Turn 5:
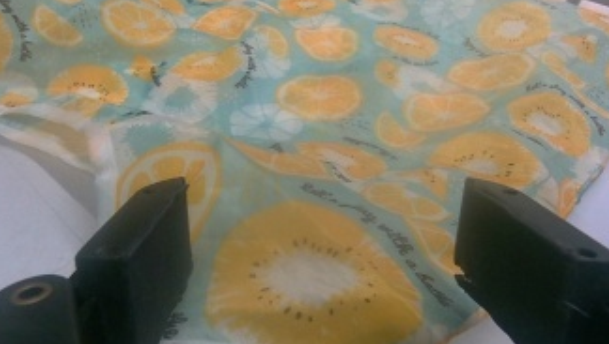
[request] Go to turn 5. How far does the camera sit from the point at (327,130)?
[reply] 233 millimeters.
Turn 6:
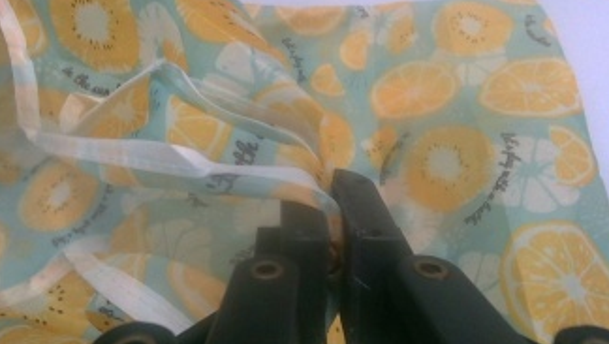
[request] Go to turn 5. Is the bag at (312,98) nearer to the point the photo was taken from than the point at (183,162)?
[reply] Nope.
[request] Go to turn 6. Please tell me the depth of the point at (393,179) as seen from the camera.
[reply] 214 millimeters.
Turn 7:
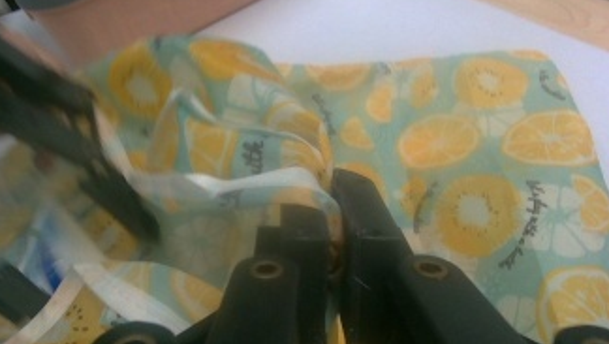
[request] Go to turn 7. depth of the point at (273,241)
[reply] 83 millimeters.
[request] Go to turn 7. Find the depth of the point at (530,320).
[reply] 173 millimeters.
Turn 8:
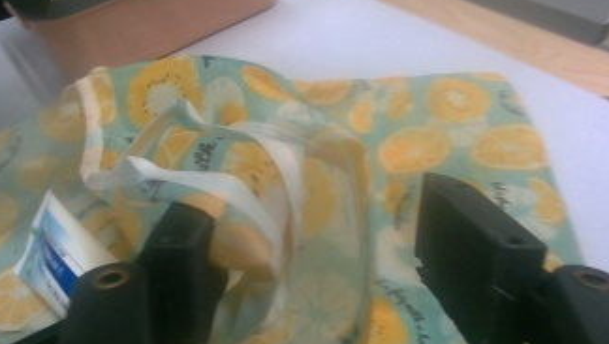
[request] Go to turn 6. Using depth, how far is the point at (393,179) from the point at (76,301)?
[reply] 158 millimeters.
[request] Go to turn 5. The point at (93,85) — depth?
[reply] 250 millimeters.
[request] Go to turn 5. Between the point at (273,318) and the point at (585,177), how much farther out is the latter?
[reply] 126 millimeters.
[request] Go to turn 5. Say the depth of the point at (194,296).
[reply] 83 millimeters.
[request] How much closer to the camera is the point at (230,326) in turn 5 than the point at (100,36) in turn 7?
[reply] 238 millimeters.
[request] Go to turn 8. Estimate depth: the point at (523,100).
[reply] 343 millimeters.
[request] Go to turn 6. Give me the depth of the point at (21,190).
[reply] 201 millimeters.
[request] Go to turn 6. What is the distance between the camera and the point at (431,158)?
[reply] 210 millimeters.
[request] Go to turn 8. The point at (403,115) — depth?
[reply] 316 millimeters.
